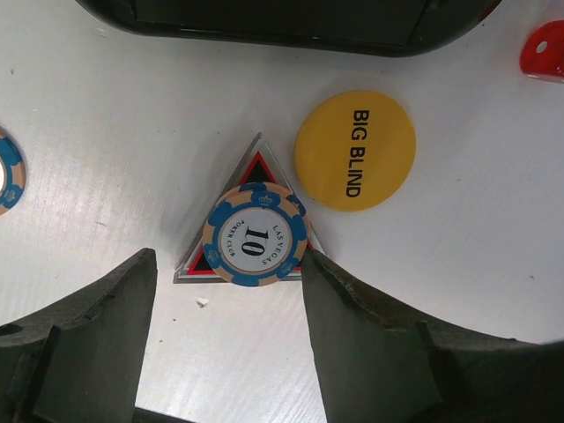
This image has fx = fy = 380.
> Is the yellow Big Blind button within a radius of 0.1 meters around the gripper fingertips? Write 1 for yes and 0 for no.
1
> Tell me the distance from the camera to the small red die. Tell me briefly.
0.126 meters or so.
> Is the triangular marker positioned to the left or right of the gripper in this frame? Tell me briefly.
Right, as far as I can tell.
> how much left or right till im lined up with the small red die
Tell me briefly.
Roughly 0.113 meters right for the small red die.
> How far must the end effector move forward until its tips are level with the triangular marker? Tell me briefly.
About 0.024 meters along the axis.
